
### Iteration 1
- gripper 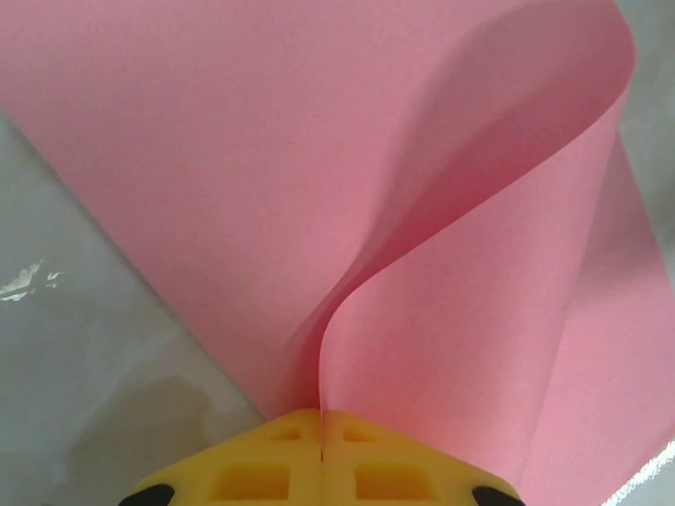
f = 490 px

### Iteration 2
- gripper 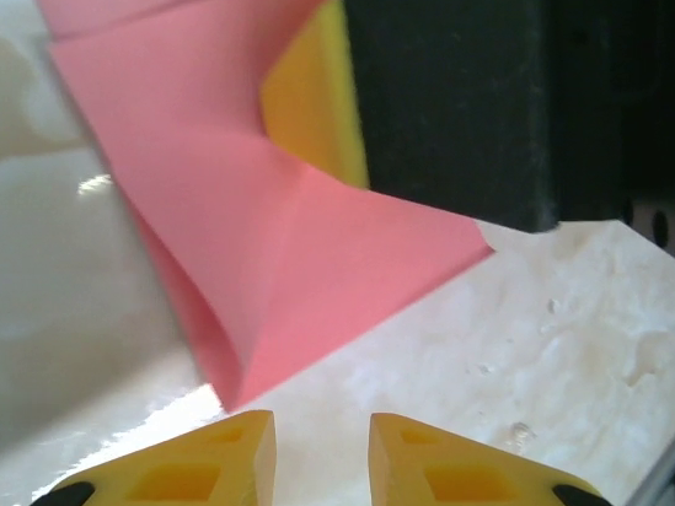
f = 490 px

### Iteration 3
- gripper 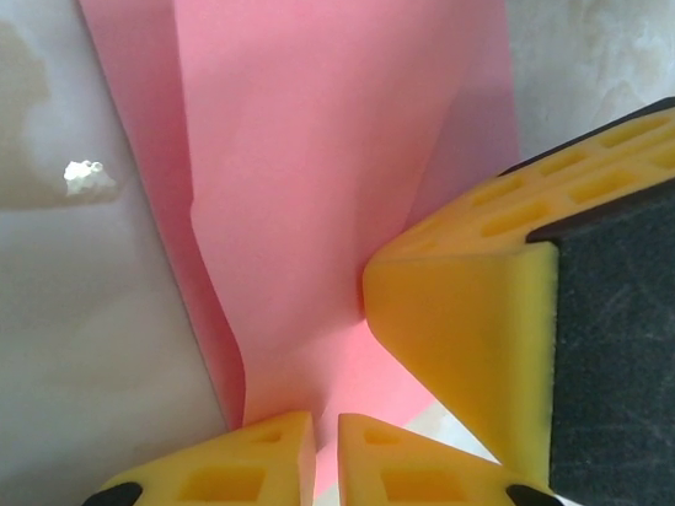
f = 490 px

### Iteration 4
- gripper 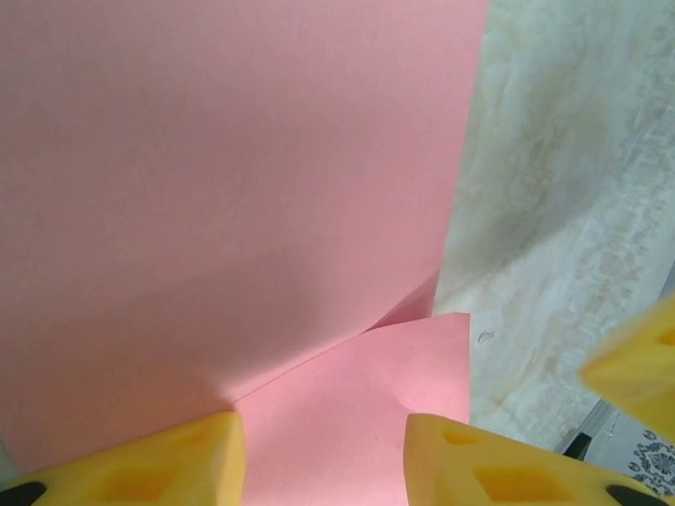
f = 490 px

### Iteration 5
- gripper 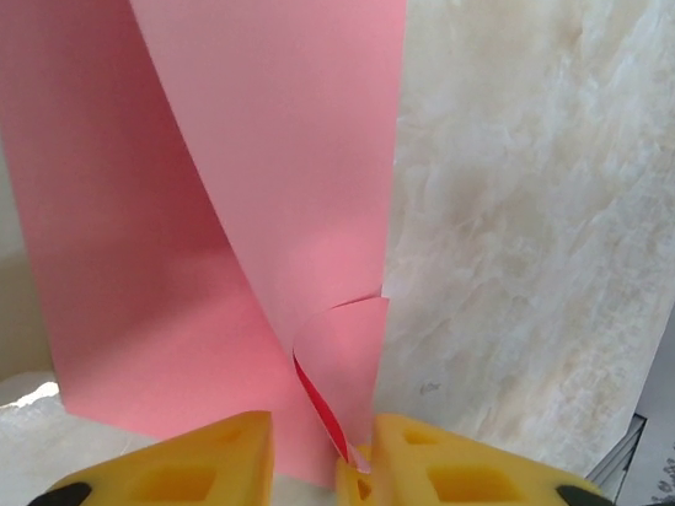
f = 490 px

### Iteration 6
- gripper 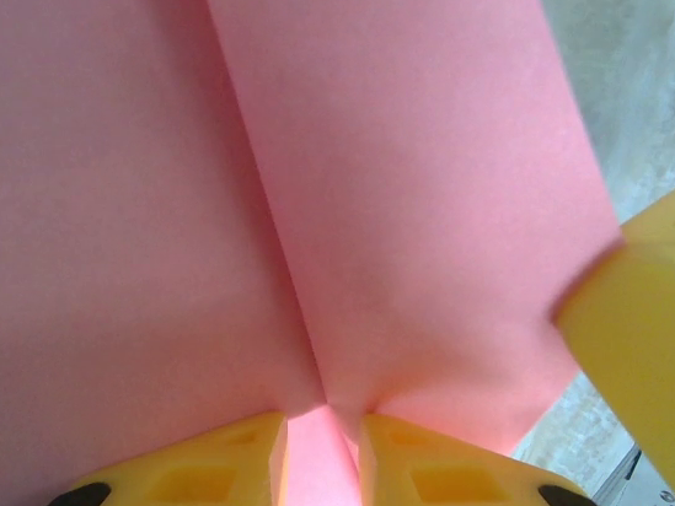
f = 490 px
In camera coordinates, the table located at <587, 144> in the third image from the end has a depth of 18.1 centimetres.
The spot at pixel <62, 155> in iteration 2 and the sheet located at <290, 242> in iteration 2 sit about 5.9 centimetres from each other.
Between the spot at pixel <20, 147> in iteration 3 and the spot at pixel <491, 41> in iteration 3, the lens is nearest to the spot at pixel <20, 147> in iteration 3.
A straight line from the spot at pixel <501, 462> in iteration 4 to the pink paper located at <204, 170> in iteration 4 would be 6.0 centimetres long.
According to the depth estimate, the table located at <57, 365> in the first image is 7.6 centimetres from the camera.
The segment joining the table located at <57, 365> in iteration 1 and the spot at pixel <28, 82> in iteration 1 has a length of 4.4 centimetres.
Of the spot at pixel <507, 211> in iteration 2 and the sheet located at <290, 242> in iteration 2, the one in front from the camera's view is the spot at pixel <507, 211> in iteration 2.
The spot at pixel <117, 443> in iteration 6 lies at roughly 6.7 centimetres from the camera.
